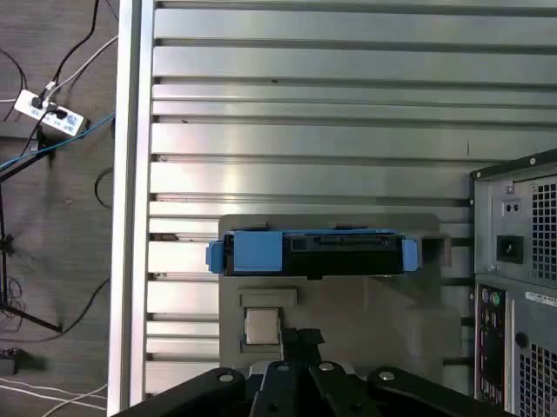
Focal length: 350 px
Estimate the distance that separates the rail at pixel (136, 174) and the holder at pixel (374, 305). Answer in m. Just the number.
0.271
Which is farther out, the point at (43, 50) or the rail at pixel (136, 174)?
point at (43, 50)
Estimate depth: the small silver processor chip at pixel (259, 325). Answer in m. Just the number.
0.325
i need the depth for the point at (395, 380)
Answer in m. Just the number.
0.097
Tell me if the point at (150, 59) is nearer to the camera than 0.19 meters. True or false?
False
I need the depth offset of the point at (47, 186) relative to the point at (228, 69), please. Answer in m. Just the number.
0.834
distance from camera to the holder at pixel (374, 305)? Answer in m. Just the number.
0.335
Check if the point at (66, 190) is closer to camera than the point at (431, 36). True or false?
False
